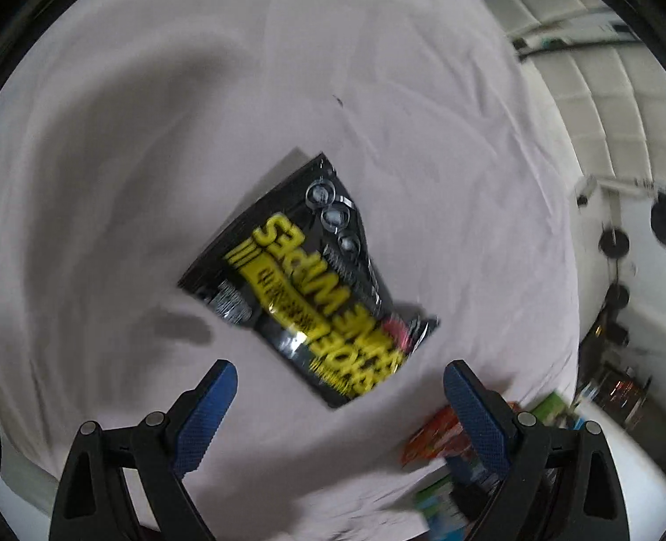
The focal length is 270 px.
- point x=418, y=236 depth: 0.118m
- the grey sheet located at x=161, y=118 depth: 0.074m
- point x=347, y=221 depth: 0.102m
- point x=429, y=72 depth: 0.091m
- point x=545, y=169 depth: 0.124m
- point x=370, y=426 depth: 0.159m
